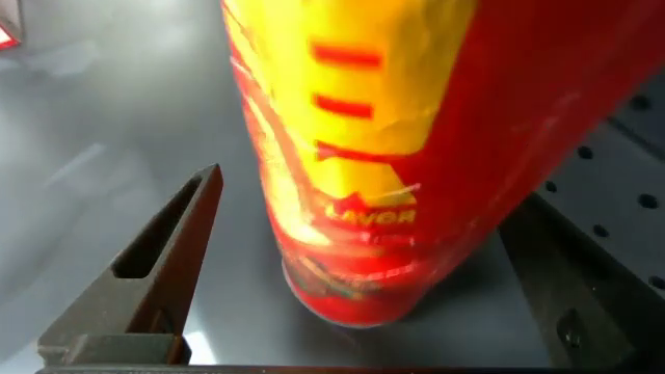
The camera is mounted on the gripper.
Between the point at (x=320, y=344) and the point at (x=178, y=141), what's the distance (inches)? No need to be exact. Roughly 5 inches in a straight line.
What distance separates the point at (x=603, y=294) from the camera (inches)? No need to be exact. It's roughly 3 inches from the lens.
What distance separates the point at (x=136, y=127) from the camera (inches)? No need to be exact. Close to 8 inches.
